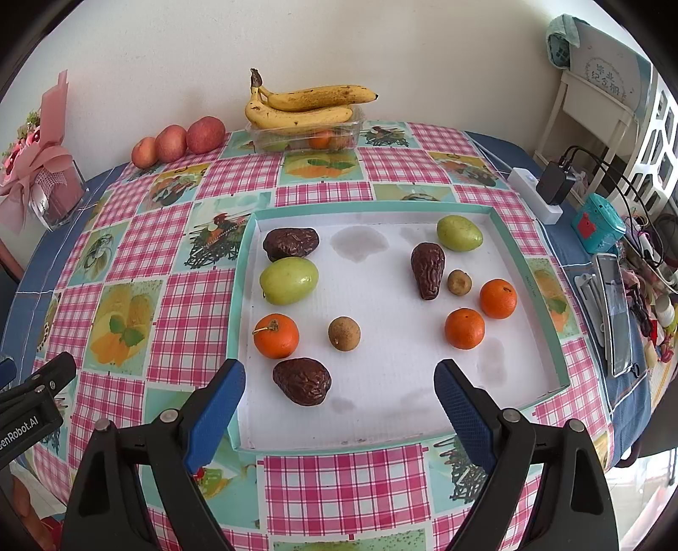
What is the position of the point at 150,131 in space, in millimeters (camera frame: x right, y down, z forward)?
(-413, -353, 378)

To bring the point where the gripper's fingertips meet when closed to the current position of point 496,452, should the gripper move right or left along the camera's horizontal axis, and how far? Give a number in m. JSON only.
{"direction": "right", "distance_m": 0.045}

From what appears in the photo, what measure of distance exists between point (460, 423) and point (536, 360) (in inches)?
7.29

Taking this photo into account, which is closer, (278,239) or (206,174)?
(278,239)

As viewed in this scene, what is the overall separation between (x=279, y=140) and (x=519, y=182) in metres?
0.385

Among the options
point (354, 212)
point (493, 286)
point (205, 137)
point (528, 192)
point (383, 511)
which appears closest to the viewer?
point (383, 511)

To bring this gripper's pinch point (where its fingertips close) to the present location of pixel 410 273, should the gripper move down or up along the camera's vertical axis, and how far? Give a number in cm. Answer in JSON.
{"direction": "up", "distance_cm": 5.3}

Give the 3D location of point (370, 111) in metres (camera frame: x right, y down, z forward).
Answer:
(0.066, -0.358, 0.425)

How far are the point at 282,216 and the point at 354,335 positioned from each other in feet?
0.488

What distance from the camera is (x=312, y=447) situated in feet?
0.535

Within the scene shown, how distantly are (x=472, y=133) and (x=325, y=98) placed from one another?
343 mm

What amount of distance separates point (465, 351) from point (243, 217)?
0.274 metres

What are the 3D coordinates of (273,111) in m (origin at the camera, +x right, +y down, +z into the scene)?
(-0.095, -0.265, 0.309)

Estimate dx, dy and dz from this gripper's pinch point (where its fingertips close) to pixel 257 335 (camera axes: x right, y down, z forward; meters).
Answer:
(-0.060, -0.005, 0.052)

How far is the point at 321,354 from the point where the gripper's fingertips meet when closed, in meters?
0.073

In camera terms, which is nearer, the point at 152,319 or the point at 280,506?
the point at 280,506

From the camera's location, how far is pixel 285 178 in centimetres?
31.3

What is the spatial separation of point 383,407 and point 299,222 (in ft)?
0.645

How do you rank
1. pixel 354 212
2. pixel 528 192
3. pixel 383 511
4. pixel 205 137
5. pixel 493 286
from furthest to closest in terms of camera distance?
pixel 205 137 > pixel 528 192 > pixel 354 212 > pixel 493 286 > pixel 383 511

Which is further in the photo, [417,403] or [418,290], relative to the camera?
[418,290]

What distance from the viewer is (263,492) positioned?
14.1cm

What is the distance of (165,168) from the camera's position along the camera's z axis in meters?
0.368

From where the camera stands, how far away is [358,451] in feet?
0.473

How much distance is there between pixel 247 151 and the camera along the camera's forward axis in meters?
0.377

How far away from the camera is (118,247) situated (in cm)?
26.8

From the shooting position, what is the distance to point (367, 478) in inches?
5.91

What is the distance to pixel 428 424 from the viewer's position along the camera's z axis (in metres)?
0.170
